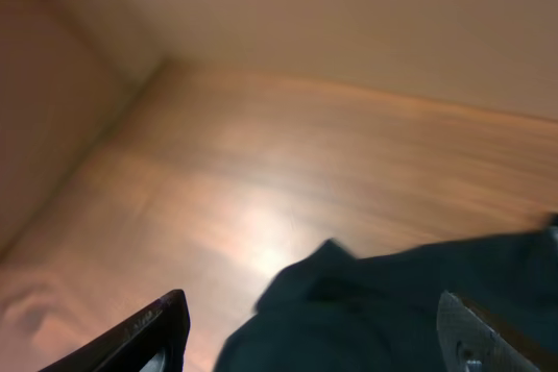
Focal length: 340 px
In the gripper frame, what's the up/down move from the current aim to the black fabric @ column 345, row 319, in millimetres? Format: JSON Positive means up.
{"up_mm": -280}
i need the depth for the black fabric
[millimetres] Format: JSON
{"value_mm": 449}
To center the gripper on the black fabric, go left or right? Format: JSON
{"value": "right"}
